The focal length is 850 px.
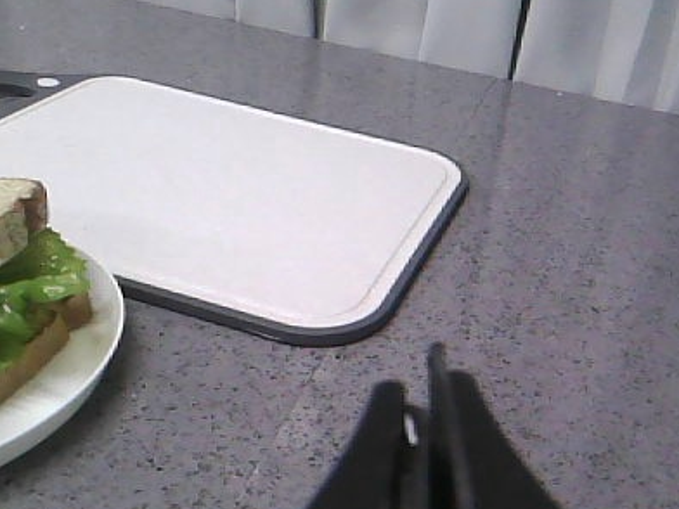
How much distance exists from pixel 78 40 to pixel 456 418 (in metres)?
0.725

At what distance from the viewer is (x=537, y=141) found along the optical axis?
66.2 centimetres

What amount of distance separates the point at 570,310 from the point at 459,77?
1.193 ft

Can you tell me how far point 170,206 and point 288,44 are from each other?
33.9 cm

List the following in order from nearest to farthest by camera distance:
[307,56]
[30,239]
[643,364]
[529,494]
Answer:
1. [529,494]
2. [30,239]
3. [643,364]
4. [307,56]

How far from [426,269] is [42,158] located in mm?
251

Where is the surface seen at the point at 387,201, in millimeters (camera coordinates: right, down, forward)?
(30, -33, 538)

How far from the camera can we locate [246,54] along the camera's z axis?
2.508ft

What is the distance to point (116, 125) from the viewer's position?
596 mm

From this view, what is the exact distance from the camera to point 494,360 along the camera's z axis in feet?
1.380

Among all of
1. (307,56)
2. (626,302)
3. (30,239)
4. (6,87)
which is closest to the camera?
(30,239)

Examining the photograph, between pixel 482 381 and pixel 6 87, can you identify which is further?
pixel 6 87

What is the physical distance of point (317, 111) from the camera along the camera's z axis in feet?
2.190

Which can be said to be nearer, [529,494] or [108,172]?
[529,494]

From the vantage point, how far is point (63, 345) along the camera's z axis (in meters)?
0.398

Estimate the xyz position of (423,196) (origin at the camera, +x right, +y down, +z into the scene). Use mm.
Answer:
(54, -38, 549)

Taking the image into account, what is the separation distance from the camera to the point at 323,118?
25.93 inches

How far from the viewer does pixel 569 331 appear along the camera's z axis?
44.6cm

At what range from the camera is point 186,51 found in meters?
0.758

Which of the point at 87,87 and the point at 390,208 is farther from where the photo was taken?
the point at 87,87

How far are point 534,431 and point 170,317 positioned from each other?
18.4 centimetres

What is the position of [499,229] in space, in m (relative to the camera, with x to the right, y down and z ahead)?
(0.102, -0.016, 0.534)

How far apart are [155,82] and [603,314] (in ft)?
1.331
